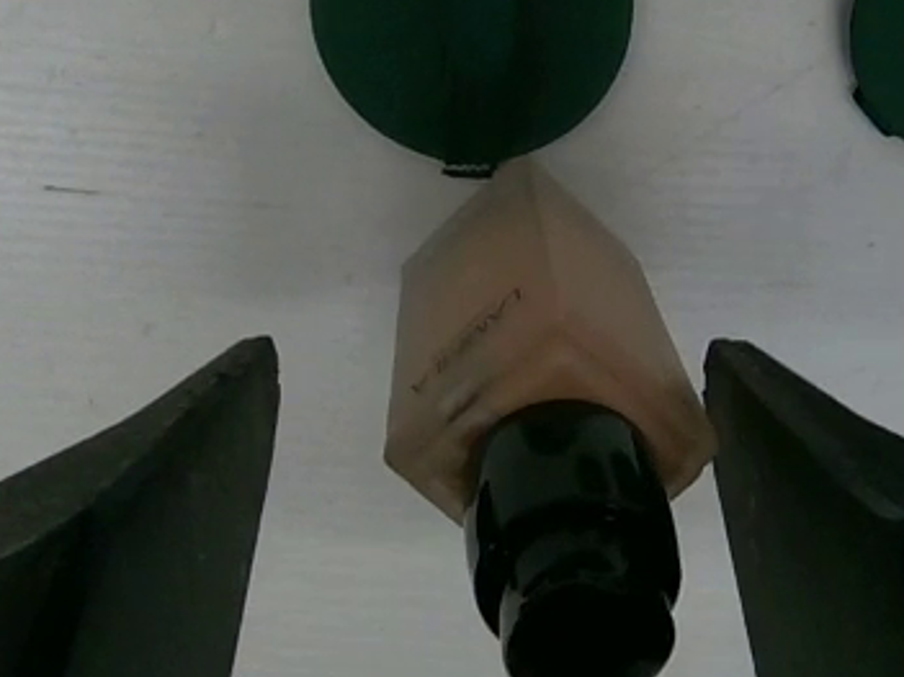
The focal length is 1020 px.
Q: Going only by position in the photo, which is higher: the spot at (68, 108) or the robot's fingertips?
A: the spot at (68, 108)
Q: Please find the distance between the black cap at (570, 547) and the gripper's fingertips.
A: 5.0 cm
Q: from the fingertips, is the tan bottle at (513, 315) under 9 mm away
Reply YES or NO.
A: NO
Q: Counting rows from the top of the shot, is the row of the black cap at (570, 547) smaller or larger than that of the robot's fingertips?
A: larger
